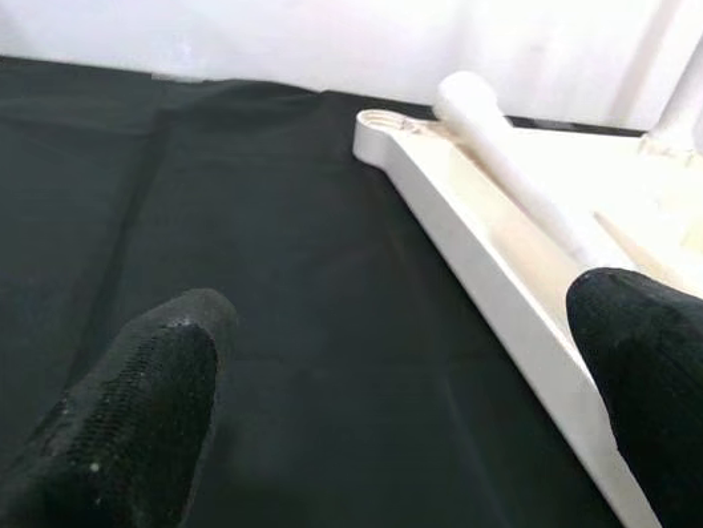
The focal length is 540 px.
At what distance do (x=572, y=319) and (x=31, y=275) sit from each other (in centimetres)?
26.9

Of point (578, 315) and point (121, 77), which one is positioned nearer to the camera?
point (578, 315)

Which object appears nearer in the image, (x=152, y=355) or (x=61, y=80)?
(x=152, y=355)

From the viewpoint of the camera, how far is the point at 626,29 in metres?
0.680

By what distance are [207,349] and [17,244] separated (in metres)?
0.264

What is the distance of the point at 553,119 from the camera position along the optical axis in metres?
0.732

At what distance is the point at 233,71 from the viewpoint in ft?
1.969

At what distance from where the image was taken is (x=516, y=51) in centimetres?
66.2

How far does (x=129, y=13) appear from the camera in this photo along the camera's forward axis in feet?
1.788

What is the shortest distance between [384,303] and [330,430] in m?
0.095

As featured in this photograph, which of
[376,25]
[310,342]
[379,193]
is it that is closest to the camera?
[310,342]

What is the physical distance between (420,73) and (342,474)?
1.793ft

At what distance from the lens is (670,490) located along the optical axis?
0.071 meters

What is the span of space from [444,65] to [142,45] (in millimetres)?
346

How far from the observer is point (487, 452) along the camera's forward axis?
230 mm

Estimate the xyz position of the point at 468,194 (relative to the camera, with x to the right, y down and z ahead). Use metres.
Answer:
(0.088, -0.052, 0.402)

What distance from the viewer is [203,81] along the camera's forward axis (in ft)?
1.883

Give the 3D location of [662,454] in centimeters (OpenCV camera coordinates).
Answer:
(4.2, 2.6, 7.2)

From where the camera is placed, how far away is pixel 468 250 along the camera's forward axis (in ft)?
1.018

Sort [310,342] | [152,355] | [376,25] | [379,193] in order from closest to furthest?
[152,355] → [310,342] → [379,193] → [376,25]

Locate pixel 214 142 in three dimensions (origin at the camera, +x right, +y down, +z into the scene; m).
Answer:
(-0.115, -0.102, 0.454)

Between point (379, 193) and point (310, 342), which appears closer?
point (310, 342)

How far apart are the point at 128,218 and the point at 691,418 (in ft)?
1.072
